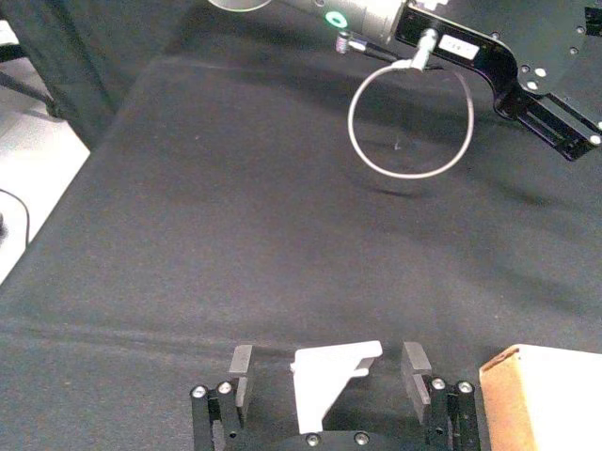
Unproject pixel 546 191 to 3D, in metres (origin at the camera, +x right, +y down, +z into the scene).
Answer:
(0.196, -0.028, 0.293)

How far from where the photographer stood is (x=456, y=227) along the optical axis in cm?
26.2

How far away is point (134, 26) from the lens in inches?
30.61

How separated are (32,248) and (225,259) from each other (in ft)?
0.383

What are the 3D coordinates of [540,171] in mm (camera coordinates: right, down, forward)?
(200, -46, 306)

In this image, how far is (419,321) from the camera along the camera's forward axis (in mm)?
218

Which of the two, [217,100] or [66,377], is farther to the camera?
[217,100]

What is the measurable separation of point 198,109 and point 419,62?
0.188m

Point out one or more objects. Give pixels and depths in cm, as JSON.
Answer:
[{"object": "angle iron", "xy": [329, 377], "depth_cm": 16.0}]

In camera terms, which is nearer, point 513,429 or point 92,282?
point 513,429

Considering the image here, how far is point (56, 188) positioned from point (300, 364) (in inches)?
50.14

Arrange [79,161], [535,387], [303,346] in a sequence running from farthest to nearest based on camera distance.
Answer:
[79,161]
[303,346]
[535,387]

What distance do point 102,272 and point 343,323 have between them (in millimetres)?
146

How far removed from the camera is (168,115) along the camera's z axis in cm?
30.6

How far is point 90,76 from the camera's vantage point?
34.62 inches

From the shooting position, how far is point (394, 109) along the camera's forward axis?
13.19 inches

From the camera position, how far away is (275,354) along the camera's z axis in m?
0.199

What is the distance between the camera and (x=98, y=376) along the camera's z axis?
185 mm
